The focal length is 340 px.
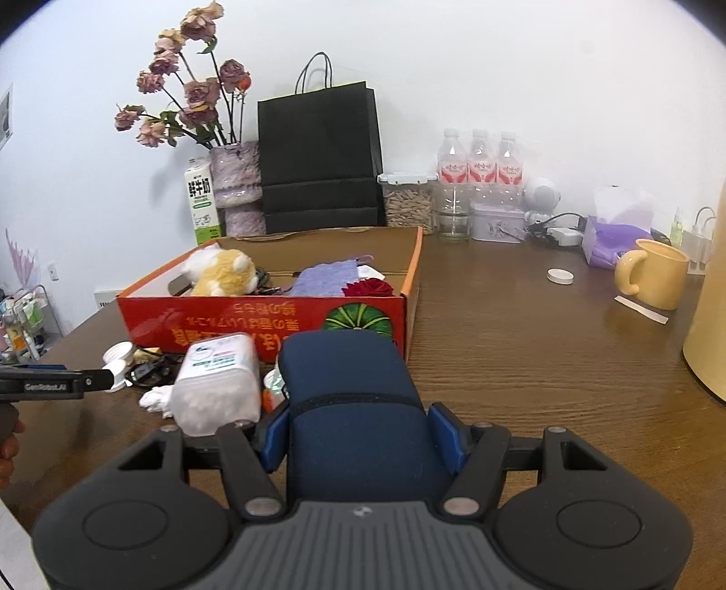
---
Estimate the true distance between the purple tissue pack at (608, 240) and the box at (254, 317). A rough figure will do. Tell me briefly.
The distance is about 22 in.
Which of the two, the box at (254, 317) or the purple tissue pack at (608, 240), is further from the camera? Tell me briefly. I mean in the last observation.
It's the purple tissue pack.
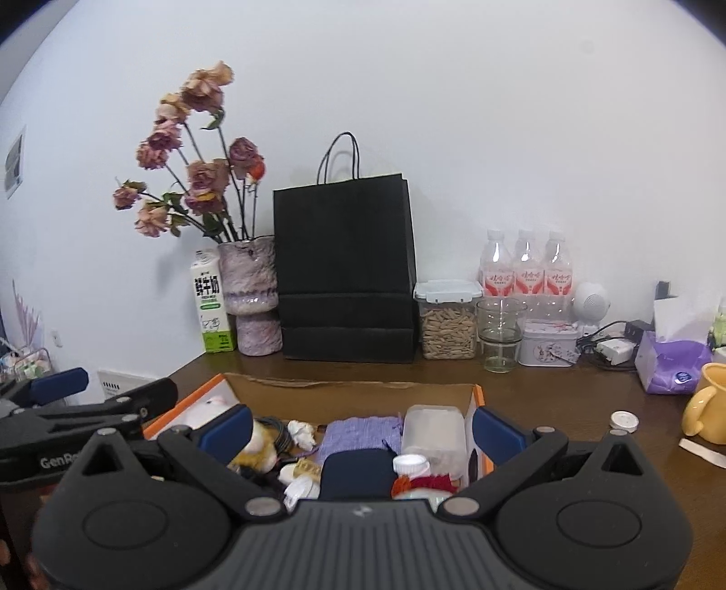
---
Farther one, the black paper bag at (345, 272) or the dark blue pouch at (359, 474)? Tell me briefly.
It would be the black paper bag.
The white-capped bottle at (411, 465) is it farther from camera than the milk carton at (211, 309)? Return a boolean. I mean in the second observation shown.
False
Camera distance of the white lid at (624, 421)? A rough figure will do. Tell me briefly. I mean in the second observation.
Maybe 13 in.
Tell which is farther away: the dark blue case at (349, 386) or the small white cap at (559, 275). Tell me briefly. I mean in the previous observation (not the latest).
The small white cap is deeper.
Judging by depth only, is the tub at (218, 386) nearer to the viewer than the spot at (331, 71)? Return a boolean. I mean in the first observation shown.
True
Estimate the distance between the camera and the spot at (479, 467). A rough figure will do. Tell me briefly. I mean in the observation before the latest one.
3 in.
